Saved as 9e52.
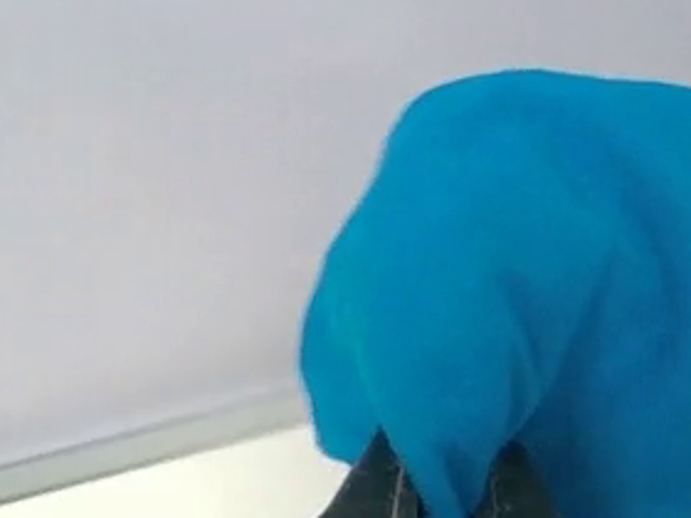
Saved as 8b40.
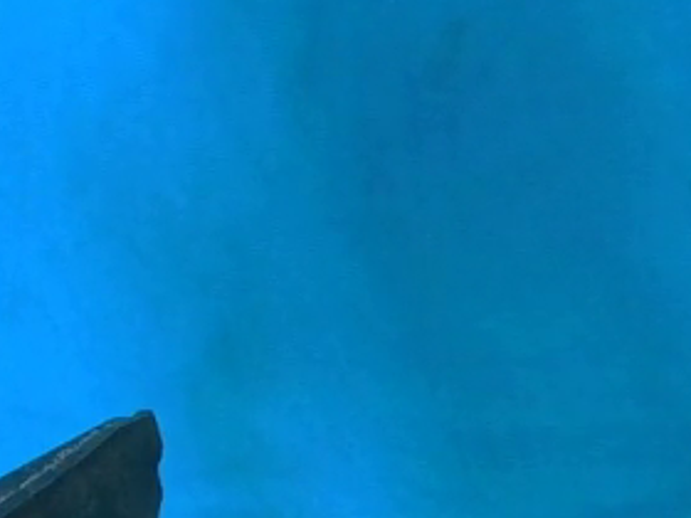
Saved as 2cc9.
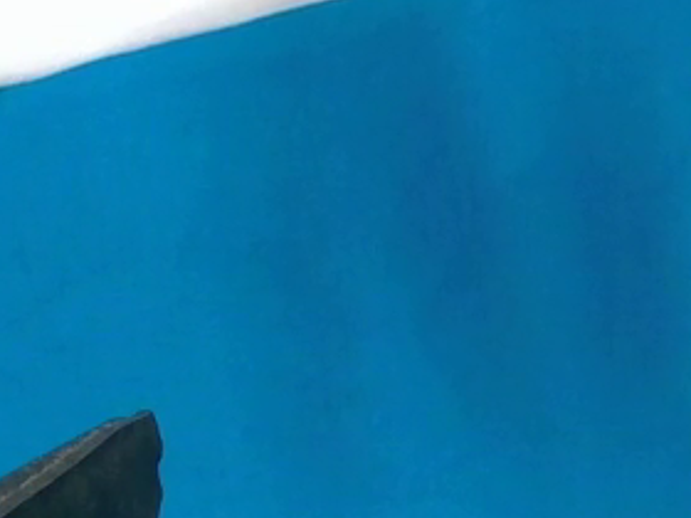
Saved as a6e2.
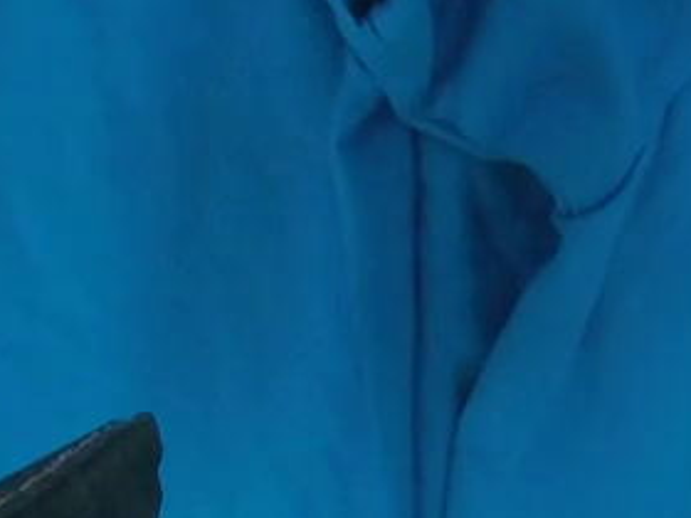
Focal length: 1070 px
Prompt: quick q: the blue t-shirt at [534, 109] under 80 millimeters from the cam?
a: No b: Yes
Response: a

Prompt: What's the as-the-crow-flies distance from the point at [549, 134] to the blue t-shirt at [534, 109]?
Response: 5 millimeters

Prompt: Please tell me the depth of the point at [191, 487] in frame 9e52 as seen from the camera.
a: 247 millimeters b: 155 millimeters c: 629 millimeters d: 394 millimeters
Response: c

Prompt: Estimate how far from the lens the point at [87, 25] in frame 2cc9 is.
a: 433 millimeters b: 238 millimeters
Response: b

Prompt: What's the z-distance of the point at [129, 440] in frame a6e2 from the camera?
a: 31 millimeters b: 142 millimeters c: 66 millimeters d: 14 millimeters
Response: b

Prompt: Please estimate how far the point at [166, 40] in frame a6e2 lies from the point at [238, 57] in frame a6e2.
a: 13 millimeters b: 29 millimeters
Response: a

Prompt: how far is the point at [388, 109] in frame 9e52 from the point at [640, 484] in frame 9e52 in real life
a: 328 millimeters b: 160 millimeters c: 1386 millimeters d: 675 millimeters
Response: a

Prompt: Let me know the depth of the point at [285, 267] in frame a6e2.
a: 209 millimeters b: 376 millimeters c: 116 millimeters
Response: a

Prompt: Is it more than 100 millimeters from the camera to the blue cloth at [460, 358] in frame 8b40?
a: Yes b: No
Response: a

